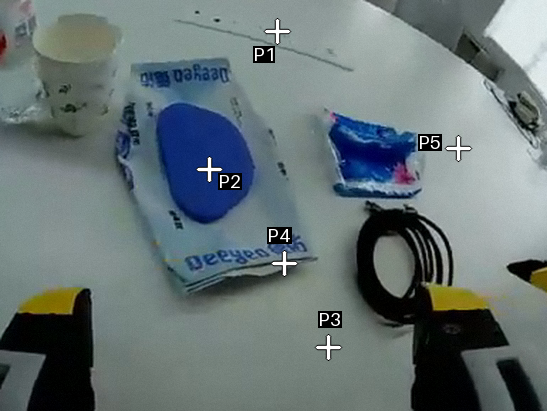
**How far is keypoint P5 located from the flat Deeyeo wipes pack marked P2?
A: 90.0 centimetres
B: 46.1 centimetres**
B: 46.1 centimetres

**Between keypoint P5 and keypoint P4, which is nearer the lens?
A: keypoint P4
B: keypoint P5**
A: keypoint P4

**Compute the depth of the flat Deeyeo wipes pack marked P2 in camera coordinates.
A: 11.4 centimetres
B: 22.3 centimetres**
B: 22.3 centimetres

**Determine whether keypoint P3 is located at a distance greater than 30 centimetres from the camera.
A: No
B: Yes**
A: No

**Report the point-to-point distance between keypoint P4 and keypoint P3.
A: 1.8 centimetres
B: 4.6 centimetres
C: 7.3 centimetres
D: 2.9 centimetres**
C: 7.3 centimetres

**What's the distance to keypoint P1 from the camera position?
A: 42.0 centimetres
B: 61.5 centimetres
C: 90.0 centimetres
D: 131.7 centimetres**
A: 42.0 centimetres

